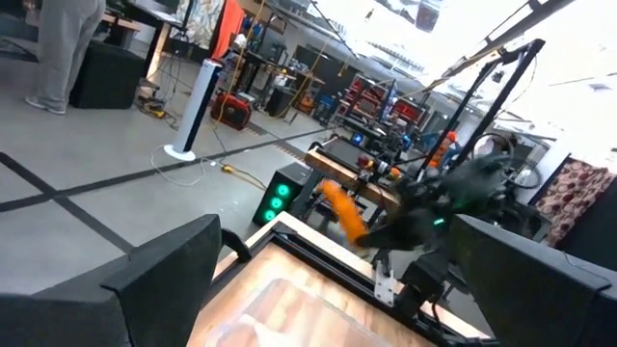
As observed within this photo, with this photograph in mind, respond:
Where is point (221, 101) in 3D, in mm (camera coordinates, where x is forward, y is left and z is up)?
(4333, 1238, 1036)

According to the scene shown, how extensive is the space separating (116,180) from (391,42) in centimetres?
455.6

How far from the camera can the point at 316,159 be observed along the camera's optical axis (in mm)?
1790

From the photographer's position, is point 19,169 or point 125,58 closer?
point 19,169

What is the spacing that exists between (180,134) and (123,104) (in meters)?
0.934

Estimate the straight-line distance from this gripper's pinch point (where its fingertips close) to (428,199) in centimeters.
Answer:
40.1

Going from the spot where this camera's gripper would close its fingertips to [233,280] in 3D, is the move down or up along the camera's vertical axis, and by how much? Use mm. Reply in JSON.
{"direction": "down", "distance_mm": 182}

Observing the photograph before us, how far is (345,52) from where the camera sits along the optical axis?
212.01 inches

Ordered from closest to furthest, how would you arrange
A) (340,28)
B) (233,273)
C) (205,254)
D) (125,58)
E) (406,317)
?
(205,254), (233,273), (406,317), (125,58), (340,28)

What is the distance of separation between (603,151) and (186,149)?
4.802m

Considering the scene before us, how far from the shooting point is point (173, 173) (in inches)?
102.26

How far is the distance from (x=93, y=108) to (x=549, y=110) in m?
5.628

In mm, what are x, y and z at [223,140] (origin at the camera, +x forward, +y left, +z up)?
(3831, 1069, 442)

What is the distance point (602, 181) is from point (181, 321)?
4.276 m

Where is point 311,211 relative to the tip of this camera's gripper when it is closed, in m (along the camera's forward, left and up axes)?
(2.726, -0.003, -0.300)

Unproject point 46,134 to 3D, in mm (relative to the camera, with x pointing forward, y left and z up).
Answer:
(2243, 1914, 304)

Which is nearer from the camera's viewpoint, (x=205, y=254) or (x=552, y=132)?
(x=205, y=254)

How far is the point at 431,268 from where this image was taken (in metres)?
0.683

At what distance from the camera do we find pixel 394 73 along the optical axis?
5213mm

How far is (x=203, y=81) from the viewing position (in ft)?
8.669

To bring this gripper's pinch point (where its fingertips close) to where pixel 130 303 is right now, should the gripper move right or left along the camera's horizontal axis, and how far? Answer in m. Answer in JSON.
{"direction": "left", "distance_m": 0.046}

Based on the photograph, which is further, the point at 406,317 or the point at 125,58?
the point at 125,58

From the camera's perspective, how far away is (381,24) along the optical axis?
5.063 m

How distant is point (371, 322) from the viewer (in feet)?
2.240

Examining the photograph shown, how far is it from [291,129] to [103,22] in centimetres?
330.2

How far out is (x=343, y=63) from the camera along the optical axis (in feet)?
17.895

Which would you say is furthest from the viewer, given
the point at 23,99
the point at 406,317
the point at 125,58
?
the point at 125,58
